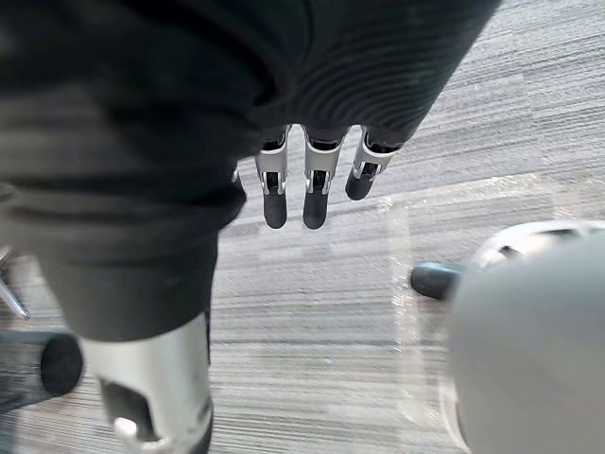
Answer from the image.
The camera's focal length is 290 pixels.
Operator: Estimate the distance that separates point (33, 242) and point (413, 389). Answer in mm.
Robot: Around 564 mm
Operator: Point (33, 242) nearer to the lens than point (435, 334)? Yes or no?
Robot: Yes
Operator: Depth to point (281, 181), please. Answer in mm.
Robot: Around 151 mm
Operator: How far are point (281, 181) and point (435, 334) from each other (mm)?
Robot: Around 456 mm
